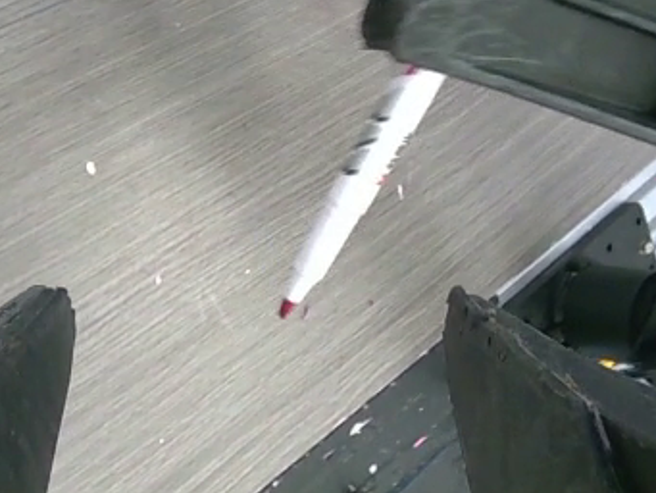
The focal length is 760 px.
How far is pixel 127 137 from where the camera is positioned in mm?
344

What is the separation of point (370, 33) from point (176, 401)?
244mm

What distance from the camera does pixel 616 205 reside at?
573mm

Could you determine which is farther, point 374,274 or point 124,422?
point 374,274

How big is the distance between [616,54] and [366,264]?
0.864 feet

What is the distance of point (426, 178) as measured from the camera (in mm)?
457

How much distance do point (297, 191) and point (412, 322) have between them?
0.11 metres

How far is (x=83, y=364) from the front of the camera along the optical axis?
13.30 inches

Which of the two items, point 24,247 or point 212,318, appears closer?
point 24,247

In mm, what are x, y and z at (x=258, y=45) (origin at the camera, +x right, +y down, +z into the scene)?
(-36, -103, 382)

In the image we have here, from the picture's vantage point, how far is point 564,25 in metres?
0.17

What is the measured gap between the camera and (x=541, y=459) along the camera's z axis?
0.332ft

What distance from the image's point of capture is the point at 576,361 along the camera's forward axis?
4.17 inches

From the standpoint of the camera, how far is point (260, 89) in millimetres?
385

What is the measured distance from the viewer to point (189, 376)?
371mm

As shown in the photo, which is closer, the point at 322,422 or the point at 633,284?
the point at 322,422

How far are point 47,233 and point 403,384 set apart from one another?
23.0cm

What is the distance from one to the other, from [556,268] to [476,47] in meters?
0.38

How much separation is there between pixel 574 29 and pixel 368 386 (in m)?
0.30

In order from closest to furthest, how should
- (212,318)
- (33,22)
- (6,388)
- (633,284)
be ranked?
(6,388)
(33,22)
(212,318)
(633,284)

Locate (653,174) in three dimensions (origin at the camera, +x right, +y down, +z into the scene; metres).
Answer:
(0.252, -0.057, 0.601)

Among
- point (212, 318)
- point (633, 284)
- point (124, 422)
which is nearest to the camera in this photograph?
point (124, 422)

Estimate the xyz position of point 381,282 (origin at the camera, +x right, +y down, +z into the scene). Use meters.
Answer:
(0.030, 0.020, 0.441)
